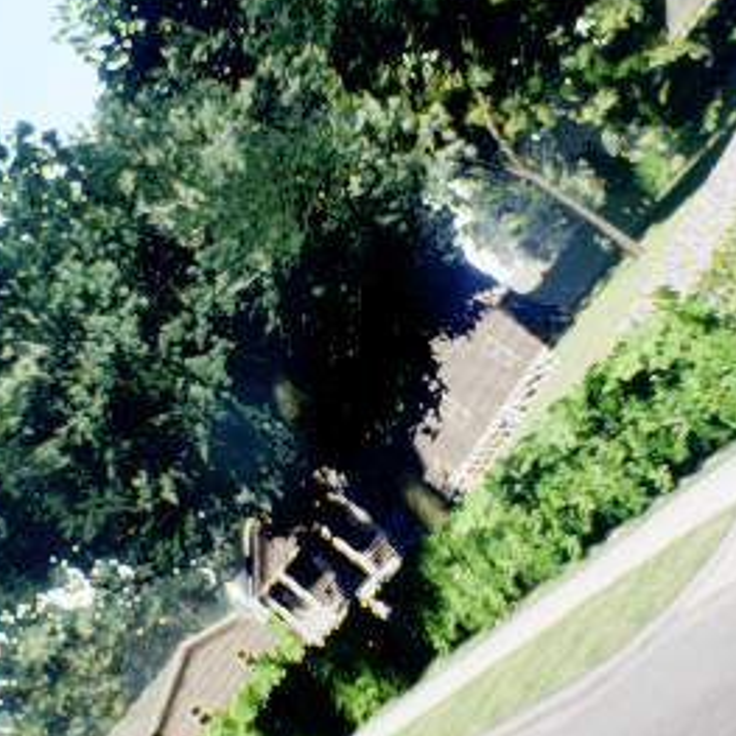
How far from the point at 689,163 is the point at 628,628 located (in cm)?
5888

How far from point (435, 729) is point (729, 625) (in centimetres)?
814

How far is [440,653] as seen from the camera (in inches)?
806

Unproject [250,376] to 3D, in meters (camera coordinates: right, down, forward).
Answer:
(-2.28, 0.15, 17.30)

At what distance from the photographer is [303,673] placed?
22453 mm

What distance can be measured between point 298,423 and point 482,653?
547cm

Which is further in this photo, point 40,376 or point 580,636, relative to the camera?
point 40,376

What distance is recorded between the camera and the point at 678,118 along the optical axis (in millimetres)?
42017

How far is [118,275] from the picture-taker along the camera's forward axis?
47.2 ft

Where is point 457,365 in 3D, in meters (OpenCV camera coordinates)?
(4.19, -0.16, 42.00)

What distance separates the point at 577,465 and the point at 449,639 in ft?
21.6

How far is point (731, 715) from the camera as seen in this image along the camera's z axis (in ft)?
25.6

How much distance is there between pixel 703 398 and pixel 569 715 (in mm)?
4583

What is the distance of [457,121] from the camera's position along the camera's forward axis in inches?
2168

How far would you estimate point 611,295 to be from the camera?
45561 millimetres

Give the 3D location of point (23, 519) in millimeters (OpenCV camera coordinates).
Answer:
(-6659, 2909, 17294)

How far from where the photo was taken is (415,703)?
18.6 meters

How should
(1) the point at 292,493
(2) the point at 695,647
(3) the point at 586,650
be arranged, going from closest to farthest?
(2) the point at 695,647, (3) the point at 586,650, (1) the point at 292,493

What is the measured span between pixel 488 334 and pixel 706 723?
36.5 m

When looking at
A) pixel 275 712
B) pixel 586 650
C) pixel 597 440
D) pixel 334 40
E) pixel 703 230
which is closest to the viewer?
pixel 586 650

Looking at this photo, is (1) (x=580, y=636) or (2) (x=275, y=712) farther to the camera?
(2) (x=275, y=712)

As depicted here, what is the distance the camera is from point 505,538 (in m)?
16.0

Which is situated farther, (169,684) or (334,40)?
(169,684)
